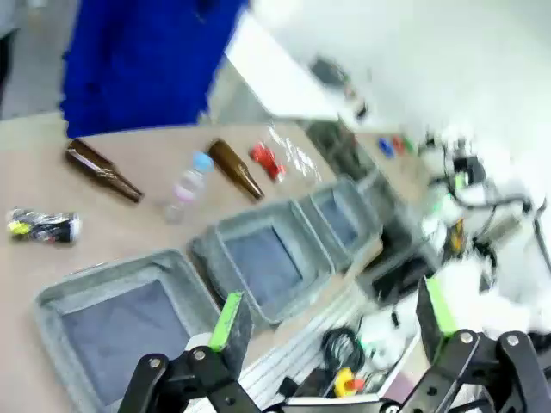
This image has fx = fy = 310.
### Which has the larger distance to the camera, pixel (x=77, y=252) or pixel (x=201, y=261)?
pixel (x=201, y=261)

### pixel (x=100, y=386) or pixel (x=195, y=65) nearer to camera
pixel (x=100, y=386)

### How distant is pixel (x=100, y=386) from pixel (x=435, y=58) in centimeters?
242.4 centimeters

### Report the depth value at pixel (x=435, y=58). (in centimeters)
182.5 centimeters

### How far into the scene is pixel (x=158, y=252), counting from the camera in centimeters?
51.0 centimeters

### How long would a straight line from pixel (x=505, y=58) to pixel (x=201, y=261) be in centimeters?
220.9 centimeters

### I'm wondering how far pixel (x=158, y=252) is from pixel (x=195, y=65). (in centimeters)
46.5 centimeters

### For this image, is pixel (x=505, y=58) less than 290 centimeters away from the camera?
yes

